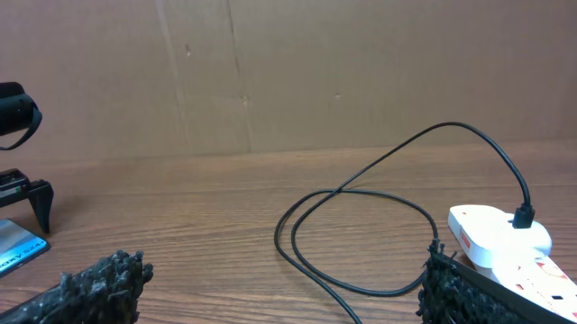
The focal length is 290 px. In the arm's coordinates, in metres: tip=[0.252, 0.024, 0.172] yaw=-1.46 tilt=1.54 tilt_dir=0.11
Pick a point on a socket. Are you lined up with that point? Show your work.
Socket: at (492, 236)
Where the gripper would land if it went straight down: below the picture
Error right in the picture ≈ 0.181 m
Error up in the picture ≈ 0.145 m
Picture right, in the arm's axes = (cos(yaw), sin(yaw)) = (cos(-1.46), sin(-1.46)) = (0.111, -0.994)
Picture up, in the arm's axes = (-sin(yaw), cos(yaw)) = (0.994, 0.111)
Move = error right × picture right + error up × picture up = 0.181 × (0.111, -0.994) + 0.145 × (0.994, 0.111) = (0.164, -0.164) m
Target = tip + move = (0.252, 0.024) + (0.164, -0.164) = (0.416, -0.140) m
Length of the move = √(0.164² + (-0.164)²) = 0.232 m
Lined up (within 0.02 m)? 0.232 ≥ 0.02, so no
